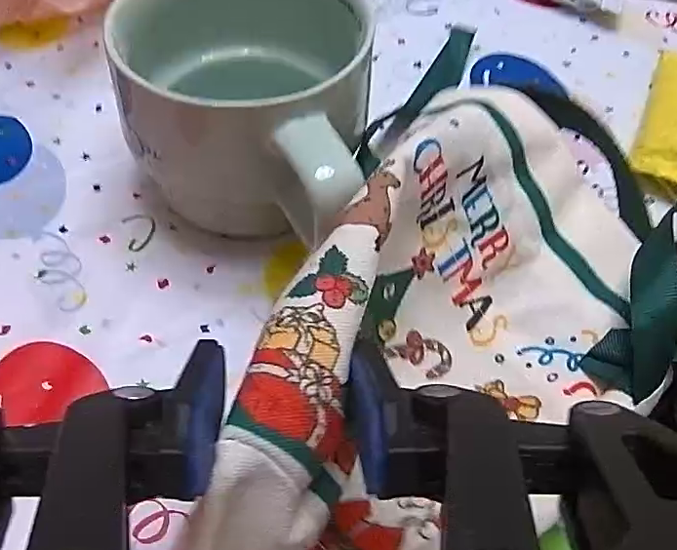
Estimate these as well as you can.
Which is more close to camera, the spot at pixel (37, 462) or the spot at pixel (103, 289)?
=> the spot at pixel (37, 462)
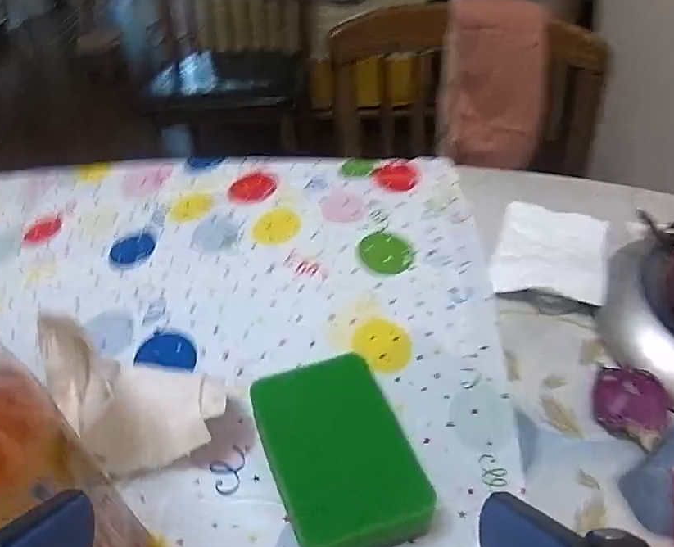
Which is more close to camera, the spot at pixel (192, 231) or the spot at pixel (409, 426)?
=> the spot at pixel (409, 426)
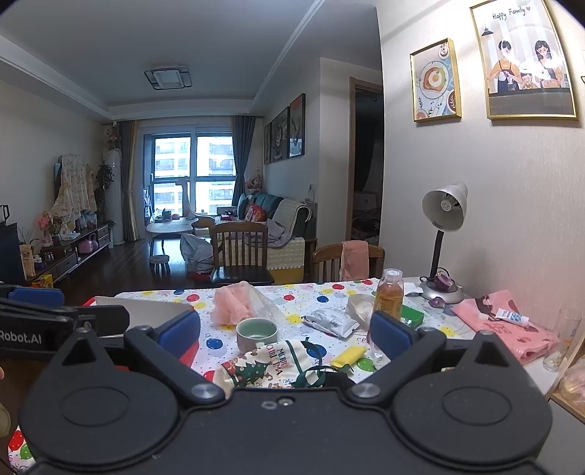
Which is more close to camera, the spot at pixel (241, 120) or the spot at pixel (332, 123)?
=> the spot at pixel (332, 123)
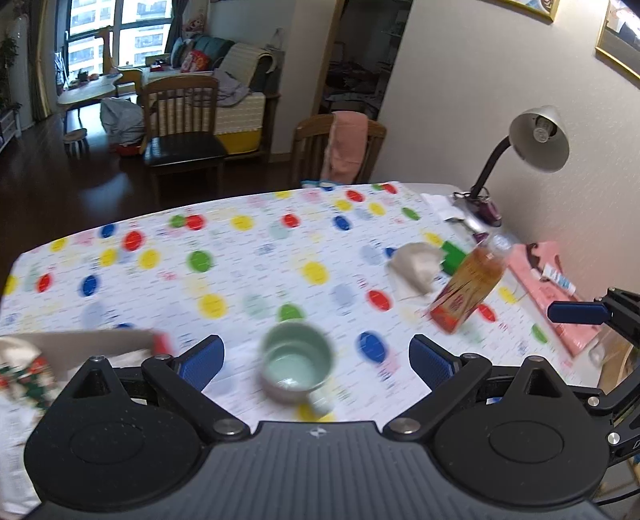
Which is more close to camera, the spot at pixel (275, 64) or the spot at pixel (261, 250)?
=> the spot at pixel (261, 250)
